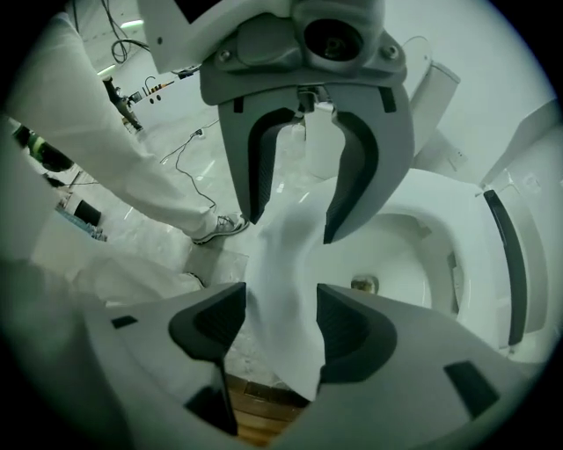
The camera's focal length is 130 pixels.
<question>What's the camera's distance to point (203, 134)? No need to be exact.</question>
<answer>Point (203, 134) lies at roughly 111 cm from the camera.</answer>
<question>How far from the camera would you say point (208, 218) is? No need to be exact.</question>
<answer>The photo places point (208, 218) at a depth of 48 cm.</answer>
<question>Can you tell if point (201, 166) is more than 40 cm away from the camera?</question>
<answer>Yes.</answer>
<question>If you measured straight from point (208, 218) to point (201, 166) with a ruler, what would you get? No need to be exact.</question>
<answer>The distance from point (208, 218) to point (201, 166) is 65 cm.</answer>
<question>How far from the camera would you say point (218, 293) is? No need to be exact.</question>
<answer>The distance from the camera to point (218, 293) is 7 cm.</answer>
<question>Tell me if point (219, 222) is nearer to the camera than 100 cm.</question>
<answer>Yes.</answer>
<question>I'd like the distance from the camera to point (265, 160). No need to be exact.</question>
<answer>Point (265, 160) is at a depth of 9 cm.</answer>
